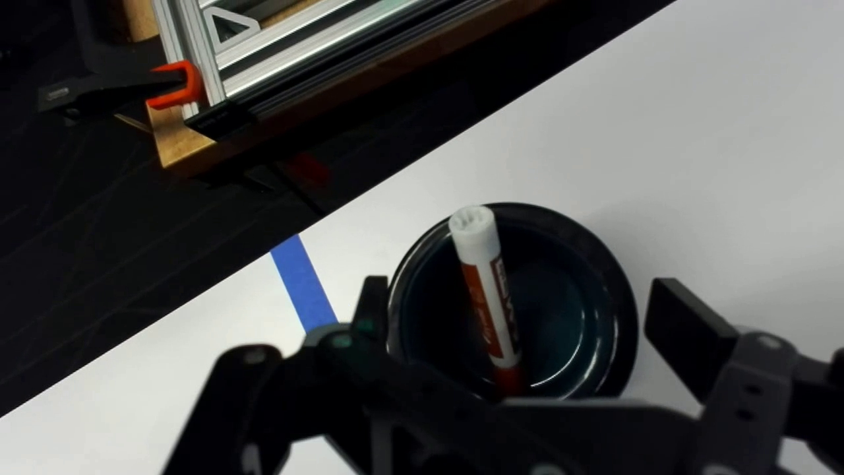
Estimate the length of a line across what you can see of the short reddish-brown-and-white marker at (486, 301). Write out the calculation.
Physical span ≈ 1.6 cm
Edges: (472, 305), (508, 297)
Span in the image = √((508 - 472)² + (305 - 297)²) = 37 px
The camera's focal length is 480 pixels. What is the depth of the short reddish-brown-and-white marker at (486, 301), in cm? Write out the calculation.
Distance = focal length · physical span / span in the image = 480 · 1.6 / 37 = 20.8 cm
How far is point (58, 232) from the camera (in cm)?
138.3
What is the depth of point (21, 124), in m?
1.475
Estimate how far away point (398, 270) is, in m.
0.214
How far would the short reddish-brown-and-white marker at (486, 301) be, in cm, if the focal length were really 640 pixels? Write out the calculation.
Distance = focal length · physical span / span in the image = 640 · 1.6 / 37 = 27.7 cm
